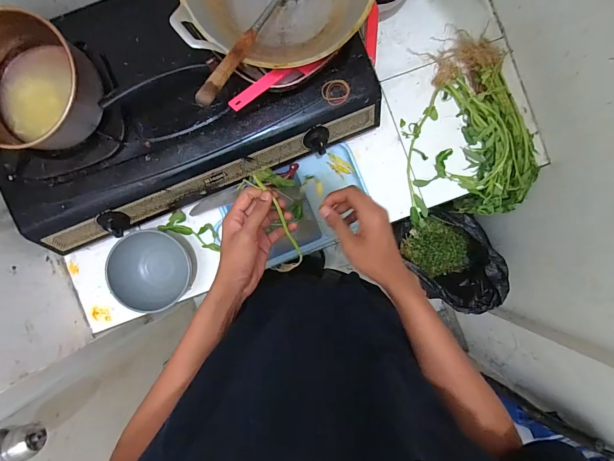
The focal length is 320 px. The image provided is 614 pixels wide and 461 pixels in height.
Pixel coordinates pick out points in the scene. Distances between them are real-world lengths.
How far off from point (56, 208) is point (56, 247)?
8.6 centimetres

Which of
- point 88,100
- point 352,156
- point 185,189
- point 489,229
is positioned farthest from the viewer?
point 489,229

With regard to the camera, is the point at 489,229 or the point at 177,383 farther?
the point at 489,229

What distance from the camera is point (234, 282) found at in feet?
1.29

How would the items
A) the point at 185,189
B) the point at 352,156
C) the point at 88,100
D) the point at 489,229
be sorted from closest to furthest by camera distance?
the point at 88,100
the point at 185,189
the point at 352,156
the point at 489,229

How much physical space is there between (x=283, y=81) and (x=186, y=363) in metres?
0.43

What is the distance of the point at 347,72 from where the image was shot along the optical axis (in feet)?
1.88

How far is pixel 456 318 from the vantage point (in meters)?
1.44

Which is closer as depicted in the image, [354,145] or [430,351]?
[430,351]

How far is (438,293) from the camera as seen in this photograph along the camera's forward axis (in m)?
0.98

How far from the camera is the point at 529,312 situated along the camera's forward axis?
3.088 feet

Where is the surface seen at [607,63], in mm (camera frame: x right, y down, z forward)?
(492, -273, 520)

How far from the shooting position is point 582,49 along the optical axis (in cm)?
55.4

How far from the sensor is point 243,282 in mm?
400

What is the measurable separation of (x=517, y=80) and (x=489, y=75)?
10.1 centimetres

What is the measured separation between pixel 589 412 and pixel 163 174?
1.15 meters

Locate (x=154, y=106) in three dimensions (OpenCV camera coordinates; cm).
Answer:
(-26.6, -21.5, 55.2)

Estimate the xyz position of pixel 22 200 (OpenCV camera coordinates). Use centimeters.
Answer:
(-50.8, -5.3, 56.7)

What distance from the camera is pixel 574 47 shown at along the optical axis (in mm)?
568

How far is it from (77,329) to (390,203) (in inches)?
27.65

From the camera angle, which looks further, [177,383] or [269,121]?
[269,121]

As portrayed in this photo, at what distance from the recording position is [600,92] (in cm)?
54.8

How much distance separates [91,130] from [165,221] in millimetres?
226
